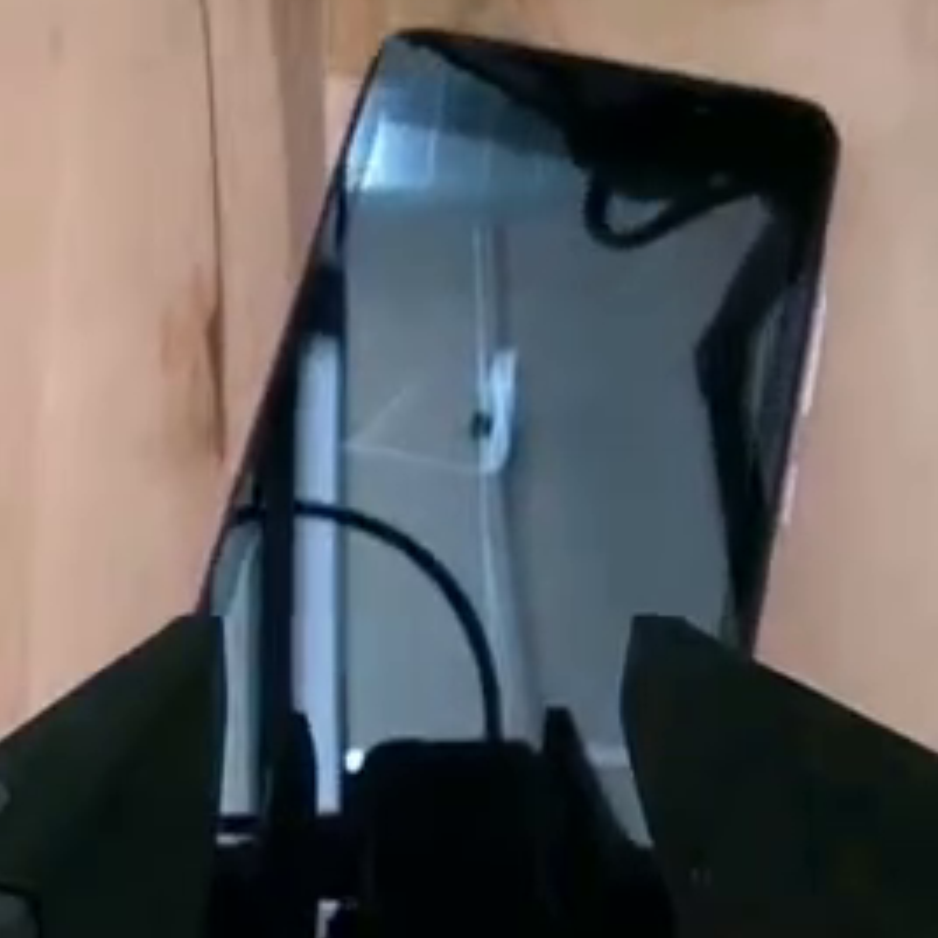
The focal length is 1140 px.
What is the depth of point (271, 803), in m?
0.149
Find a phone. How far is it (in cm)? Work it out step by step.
Position in the image: (519, 477)
Edges: (261, 408), (784, 504)
Span in pixels = sqrt((784 - 261)^2 + (504 - 408)^2) = 532 px
Physical span ≈ 7.7 cm
Distance = focal length * physical span / span in pixels = 1140 * 7.7 / 532 = 16.5 cm
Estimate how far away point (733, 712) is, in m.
0.085
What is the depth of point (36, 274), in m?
0.184
